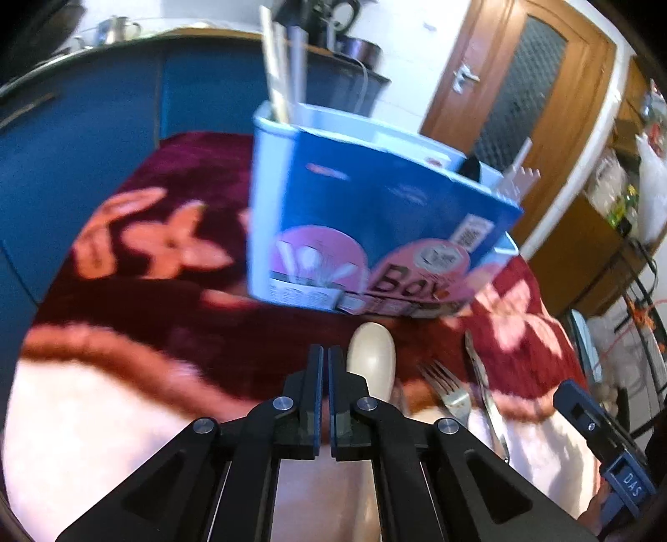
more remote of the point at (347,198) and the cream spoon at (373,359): cream spoon at (373,359)
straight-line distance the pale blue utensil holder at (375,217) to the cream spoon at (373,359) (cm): 8.0
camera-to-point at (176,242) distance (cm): 18.5
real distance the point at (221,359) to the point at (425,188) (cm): 13.2
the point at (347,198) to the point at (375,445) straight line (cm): 9.2
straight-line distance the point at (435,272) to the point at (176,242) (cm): 19.5
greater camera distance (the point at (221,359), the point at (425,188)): point at (221,359)
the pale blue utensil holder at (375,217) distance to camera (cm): 11.1
